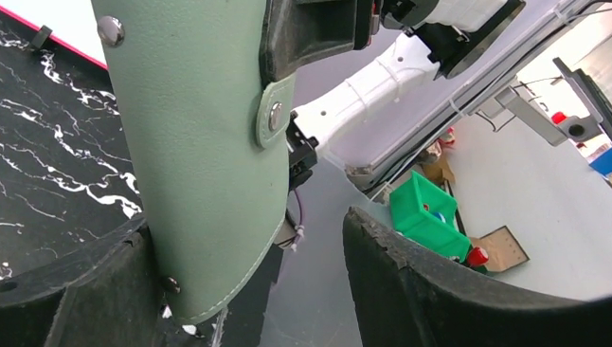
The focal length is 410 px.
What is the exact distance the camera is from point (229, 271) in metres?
0.133

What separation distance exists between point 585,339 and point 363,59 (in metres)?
0.765

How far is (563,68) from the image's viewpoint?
2.222ft

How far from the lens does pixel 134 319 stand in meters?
0.101

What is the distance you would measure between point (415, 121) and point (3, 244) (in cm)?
71.4

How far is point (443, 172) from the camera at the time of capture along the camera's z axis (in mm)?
3612

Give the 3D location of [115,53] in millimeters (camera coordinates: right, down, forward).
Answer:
(-42, -27, 86)

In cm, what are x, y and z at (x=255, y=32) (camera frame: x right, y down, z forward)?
(-1.6, -4.3, 12.4)

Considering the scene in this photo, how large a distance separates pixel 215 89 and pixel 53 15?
1.825 ft

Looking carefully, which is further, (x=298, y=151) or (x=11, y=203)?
(x=298, y=151)

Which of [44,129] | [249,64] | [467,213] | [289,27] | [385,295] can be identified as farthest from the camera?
[467,213]

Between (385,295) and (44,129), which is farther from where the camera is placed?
(44,129)

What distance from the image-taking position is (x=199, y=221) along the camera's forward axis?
0.378 ft

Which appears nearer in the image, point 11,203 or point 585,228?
point 11,203

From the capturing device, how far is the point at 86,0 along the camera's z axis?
1.751ft

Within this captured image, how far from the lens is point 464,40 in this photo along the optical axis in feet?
1.681

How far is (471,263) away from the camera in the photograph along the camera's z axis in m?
0.912

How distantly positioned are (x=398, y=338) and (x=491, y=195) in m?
3.343

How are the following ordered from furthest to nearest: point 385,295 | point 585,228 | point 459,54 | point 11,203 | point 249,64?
point 585,228 → point 459,54 → point 11,203 → point 249,64 → point 385,295

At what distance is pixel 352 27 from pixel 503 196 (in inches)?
125.48

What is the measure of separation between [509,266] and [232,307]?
2626 mm

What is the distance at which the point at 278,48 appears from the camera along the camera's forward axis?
134mm

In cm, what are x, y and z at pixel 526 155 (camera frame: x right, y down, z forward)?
(156.9, -13.6, 309.8)
